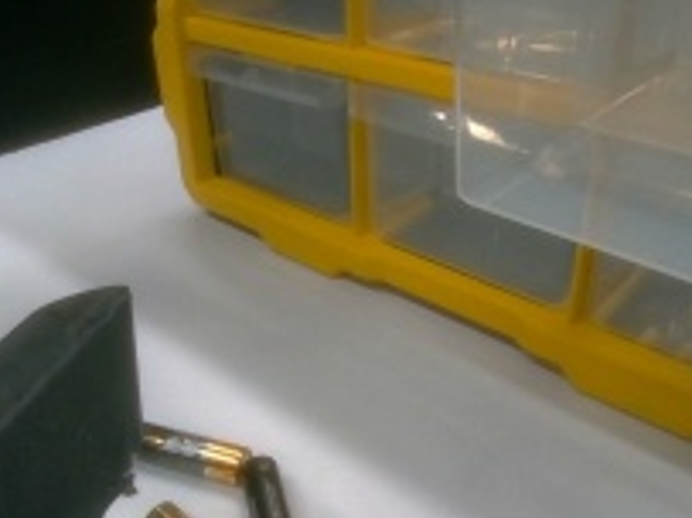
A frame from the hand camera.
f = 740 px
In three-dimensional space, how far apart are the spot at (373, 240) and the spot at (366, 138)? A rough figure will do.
0.05 m
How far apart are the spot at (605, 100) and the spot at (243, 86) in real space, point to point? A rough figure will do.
0.26 m
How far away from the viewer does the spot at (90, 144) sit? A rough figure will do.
0.57 m
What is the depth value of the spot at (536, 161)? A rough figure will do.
0.17 m
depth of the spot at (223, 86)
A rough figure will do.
0.42 m
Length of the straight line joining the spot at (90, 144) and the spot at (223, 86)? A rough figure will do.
0.20 m
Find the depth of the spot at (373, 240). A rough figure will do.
0.37 m
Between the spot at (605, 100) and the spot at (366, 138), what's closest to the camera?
the spot at (605, 100)
